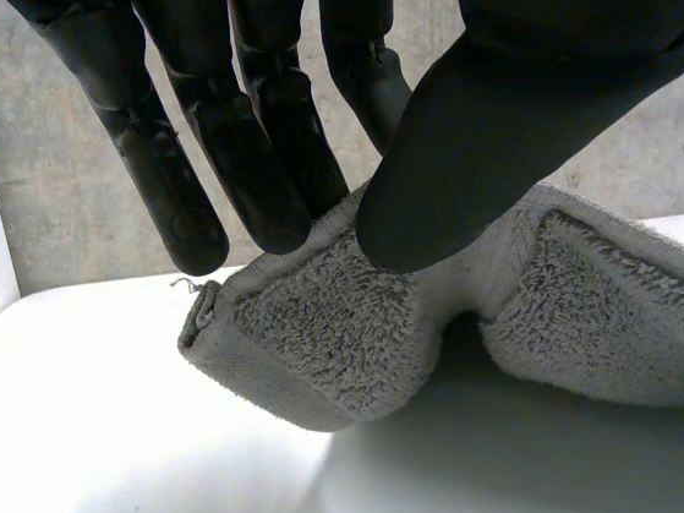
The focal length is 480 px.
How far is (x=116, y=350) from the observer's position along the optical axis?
1.304ft

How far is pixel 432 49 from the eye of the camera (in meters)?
0.640

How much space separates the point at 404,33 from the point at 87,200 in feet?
1.505

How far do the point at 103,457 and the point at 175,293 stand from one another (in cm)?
29.6

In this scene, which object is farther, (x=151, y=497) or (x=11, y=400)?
(x=11, y=400)

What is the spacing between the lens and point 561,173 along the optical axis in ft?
2.357

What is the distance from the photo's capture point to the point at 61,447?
0.269 m

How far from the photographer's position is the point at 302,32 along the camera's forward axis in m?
0.601

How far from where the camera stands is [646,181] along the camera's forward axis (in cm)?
75.2

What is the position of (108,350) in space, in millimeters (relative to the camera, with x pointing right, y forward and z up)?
(-197, 399, -79)

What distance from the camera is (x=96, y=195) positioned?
59.8cm

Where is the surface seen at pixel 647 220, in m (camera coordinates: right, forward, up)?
(0.479, 0.752, 0.055)

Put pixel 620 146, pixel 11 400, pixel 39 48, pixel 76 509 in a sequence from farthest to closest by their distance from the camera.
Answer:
1. pixel 620 146
2. pixel 39 48
3. pixel 11 400
4. pixel 76 509

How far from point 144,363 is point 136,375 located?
1.8cm

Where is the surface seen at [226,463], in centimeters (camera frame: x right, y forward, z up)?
(-5.9, 24.3, -10.6)

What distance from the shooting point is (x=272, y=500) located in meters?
0.216

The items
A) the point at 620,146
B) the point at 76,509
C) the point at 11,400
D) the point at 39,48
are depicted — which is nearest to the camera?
the point at 76,509

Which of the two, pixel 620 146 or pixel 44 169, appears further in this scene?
pixel 620 146

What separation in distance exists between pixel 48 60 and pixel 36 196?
0.531 feet

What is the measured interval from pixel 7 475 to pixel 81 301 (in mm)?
322

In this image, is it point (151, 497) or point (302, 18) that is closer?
point (151, 497)

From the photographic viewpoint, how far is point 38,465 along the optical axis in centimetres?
25.4

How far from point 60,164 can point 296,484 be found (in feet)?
1.738
